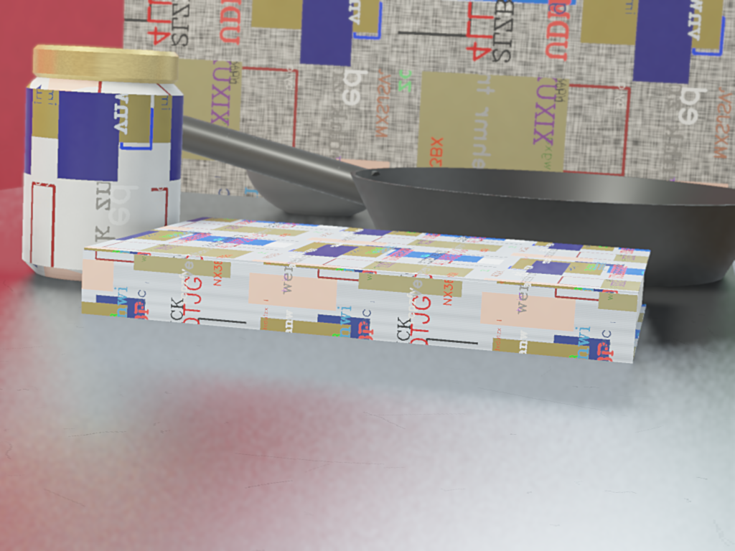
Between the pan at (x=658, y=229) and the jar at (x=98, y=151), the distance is 28.0 cm.
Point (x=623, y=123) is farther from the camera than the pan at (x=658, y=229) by 53.6 cm.
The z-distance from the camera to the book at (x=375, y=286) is 57.5 cm.
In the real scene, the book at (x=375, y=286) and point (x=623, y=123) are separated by 75.6 cm, point to point.
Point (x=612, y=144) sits 129.1 cm from the camera.
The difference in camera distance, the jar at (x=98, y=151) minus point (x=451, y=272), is 9.6 cm.
